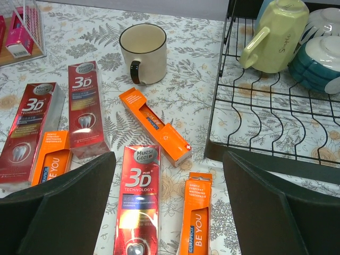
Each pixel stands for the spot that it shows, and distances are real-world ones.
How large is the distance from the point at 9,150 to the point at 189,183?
283 millimetres

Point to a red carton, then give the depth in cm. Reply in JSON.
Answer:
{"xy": [138, 202], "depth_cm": 28.0}

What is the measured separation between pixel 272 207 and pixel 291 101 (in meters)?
0.391

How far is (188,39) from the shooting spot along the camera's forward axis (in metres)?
0.517

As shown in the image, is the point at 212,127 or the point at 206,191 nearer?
the point at 206,191

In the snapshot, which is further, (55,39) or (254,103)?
(55,39)

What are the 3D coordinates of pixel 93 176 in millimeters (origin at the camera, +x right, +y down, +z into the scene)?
(-40, 24, 108)

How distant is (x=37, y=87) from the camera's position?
0.391m

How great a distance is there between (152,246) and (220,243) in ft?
0.326

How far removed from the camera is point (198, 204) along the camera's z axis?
0.287 metres

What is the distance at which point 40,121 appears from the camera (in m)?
0.350

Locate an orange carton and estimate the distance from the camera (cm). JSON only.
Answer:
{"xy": [199, 218], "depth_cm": 28.6}

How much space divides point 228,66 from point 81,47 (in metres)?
0.359

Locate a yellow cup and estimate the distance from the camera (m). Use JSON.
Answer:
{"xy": [273, 34], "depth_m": 0.356}

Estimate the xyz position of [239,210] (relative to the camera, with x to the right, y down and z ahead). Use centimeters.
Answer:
(3.8, 4.4, 11.4)

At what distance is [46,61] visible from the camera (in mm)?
488

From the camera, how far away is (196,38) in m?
0.519

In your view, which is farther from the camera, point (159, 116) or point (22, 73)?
point (22, 73)

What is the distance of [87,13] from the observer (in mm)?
590

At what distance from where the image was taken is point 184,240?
0.863 ft
